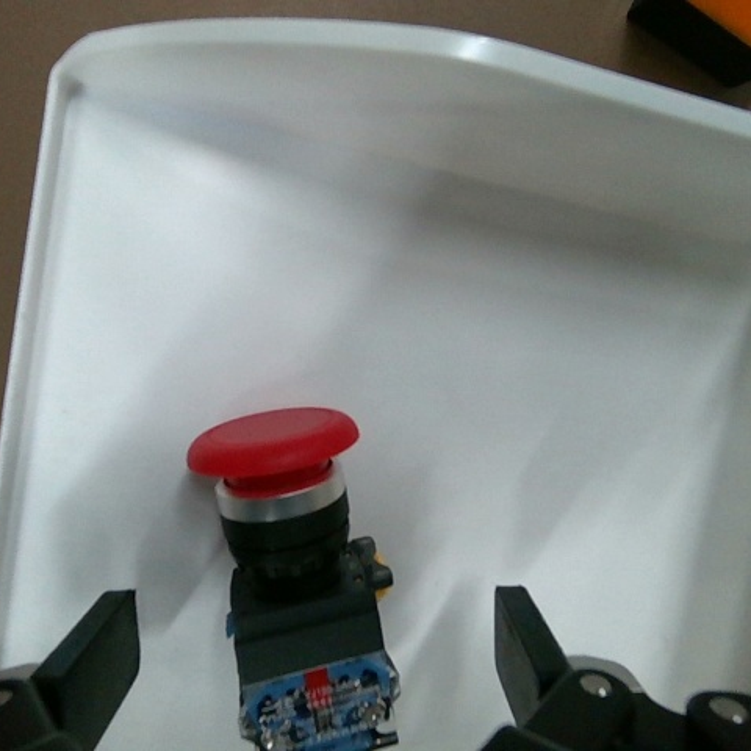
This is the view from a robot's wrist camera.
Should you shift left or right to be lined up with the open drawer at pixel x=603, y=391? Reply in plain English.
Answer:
Horizontally, the open drawer at pixel x=603, y=391 is offset from the gripper to the right.
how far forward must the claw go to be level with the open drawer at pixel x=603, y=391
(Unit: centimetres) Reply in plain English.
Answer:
The open drawer at pixel x=603, y=391 lies ahead of the gripper tips, along the gripper axis, by 1.6 cm.
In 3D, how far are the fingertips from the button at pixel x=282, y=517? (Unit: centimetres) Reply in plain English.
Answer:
From the end effector fingertips to the button at pixel x=282, y=517 it is 4.7 cm.
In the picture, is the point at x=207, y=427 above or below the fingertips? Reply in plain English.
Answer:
The point at x=207, y=427 appears above the fingertips in the picture.
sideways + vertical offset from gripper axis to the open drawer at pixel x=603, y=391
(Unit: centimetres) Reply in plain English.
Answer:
The sideways and vertical offset from the gripper's axis to the open drawer at pixel x=603, y=391 is 8.2 cm to the right and 5.4 cm up.
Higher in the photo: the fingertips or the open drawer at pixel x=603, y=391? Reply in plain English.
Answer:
In the photo, the open drawer at pixel x=603, y=391 appears higher than the fingertips.
